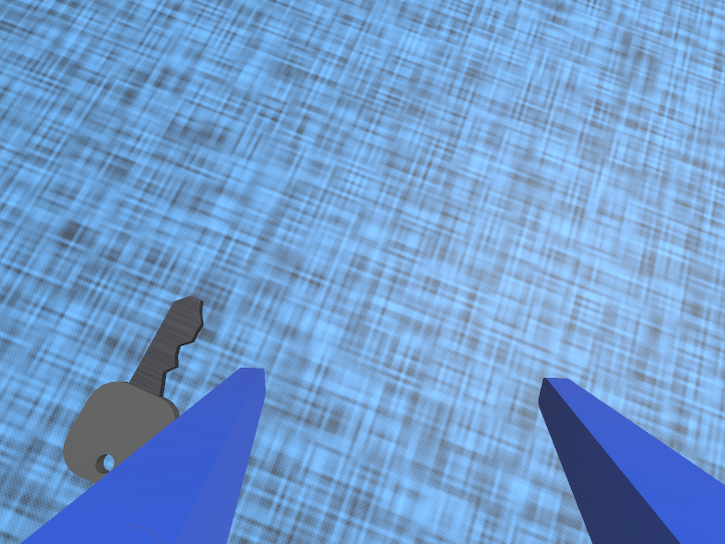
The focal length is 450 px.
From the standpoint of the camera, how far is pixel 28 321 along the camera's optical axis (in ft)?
0.361

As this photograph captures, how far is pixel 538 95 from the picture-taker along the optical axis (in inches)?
5.40

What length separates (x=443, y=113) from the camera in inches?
5.25

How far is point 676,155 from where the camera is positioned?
0.135m

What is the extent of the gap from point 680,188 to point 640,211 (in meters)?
0.015

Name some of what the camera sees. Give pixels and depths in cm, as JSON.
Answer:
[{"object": "key", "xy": [133, 401], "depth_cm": 10.3}]

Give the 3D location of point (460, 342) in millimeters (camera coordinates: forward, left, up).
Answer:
(116, -25, -18)

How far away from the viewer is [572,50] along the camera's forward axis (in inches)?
5.61

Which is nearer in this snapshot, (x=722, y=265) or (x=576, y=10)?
(x=722, y=265)

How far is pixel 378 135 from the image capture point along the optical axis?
13.0 centimetres

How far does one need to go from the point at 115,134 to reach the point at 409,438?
0.113 m

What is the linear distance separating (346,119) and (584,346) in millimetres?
90

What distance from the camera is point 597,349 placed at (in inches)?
4.63

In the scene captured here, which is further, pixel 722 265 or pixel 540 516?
pixel 722 265

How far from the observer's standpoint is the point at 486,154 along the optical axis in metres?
0.131

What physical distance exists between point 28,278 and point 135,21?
3.20 inches

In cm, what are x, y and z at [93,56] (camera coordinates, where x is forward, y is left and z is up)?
(13.1, 7.8, 6.3)
